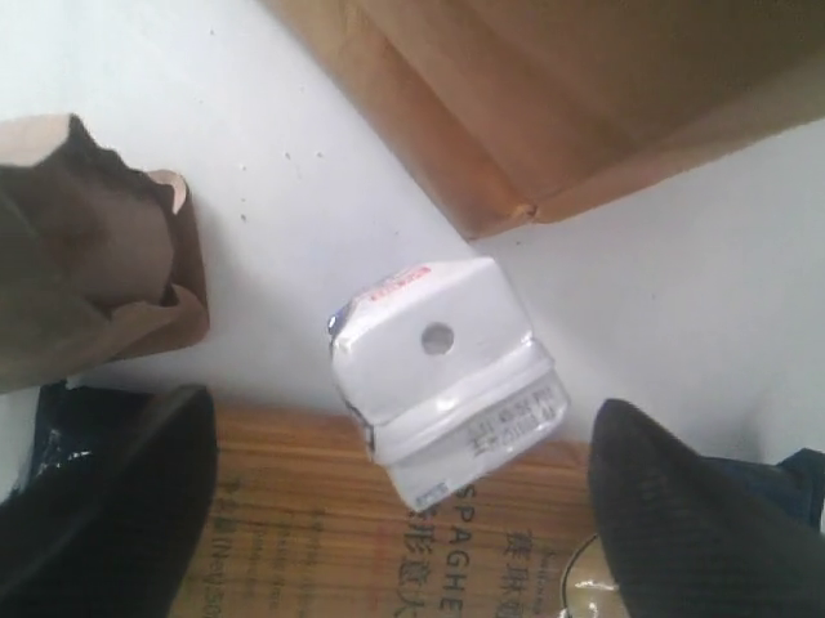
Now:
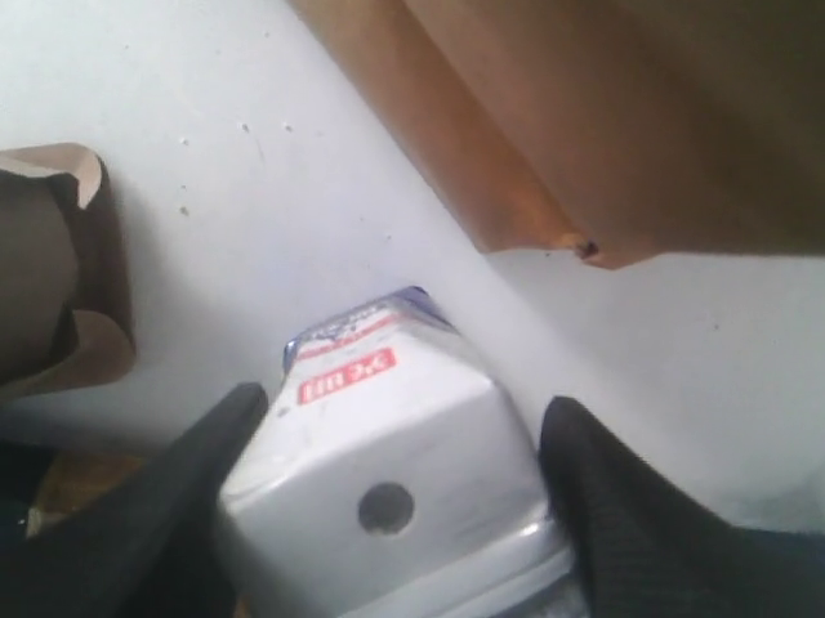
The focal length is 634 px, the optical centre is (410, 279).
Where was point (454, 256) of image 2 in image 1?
[448, 246]
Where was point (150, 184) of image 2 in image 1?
[218, 199]
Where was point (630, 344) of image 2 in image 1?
[588, 310]
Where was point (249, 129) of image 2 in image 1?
[290, 157]
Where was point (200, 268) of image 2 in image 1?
[256, 260]
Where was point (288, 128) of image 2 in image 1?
[319, 155]
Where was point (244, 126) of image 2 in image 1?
[286, 155]
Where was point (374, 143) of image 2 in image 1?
[384, 163]
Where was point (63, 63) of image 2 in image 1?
[154, 114]
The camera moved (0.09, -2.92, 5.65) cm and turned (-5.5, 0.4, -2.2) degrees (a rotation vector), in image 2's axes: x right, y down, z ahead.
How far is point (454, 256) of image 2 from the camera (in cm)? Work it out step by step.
Same point in image 1: (448, 246)
Lens distortion: small
Without the rotation = (448, 246) rotated by (5.5, -0.4, 2.2) degrees = (446, 186)
Shift in y = 186 − 256 = -70 px
Pixels from centre = 186 − 279 = -93 px
Depth = (focal length × move down − pixels from centre × move ahead) / shift = (634 × (-2.92) − (-93) × 5.65) / (-70) = (-1851.28 − (-525.45)) / (-70) = -1325.83 / (-70) = 18.9 cm
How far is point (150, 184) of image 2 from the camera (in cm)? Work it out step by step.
Same point in image 1: (218, 199)
Lens distortion: small
Without the rotation = (218, 199) rotated by (5.5, -0.4, 2.2) degrees = (214, 128)
Shift in x = 214 − 150 = 64 px
Pixels from centre = 214 − 410 = -196 px
Depth = (focal length × move right − pixels from centre × move ahead) / shift = (634 × 0.09 − (-196) × 5.65) / 64 = (57.06 − (-1107.4)) / 64 = 1164.46 / 64 = 18.2 cm
